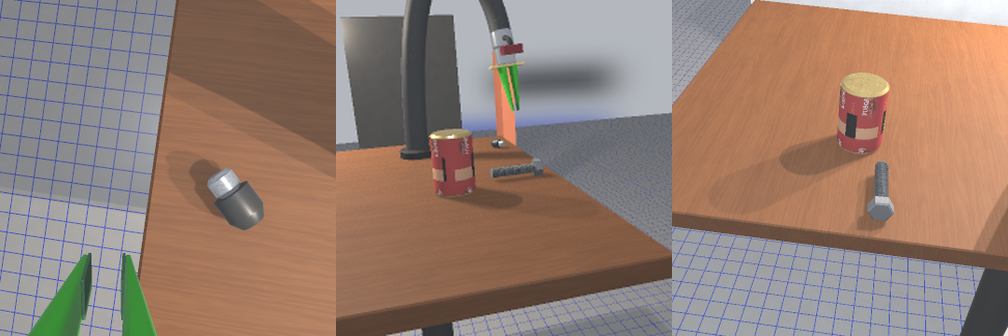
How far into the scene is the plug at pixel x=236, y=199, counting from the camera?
8.5 in
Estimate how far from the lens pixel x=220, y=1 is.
9.5 in
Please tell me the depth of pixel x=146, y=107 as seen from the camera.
35.5 in
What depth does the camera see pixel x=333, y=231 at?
9.4 in
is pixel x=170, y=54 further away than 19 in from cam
no
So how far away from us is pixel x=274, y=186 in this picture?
9.4 in
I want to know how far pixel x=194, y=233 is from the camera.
9.4 in
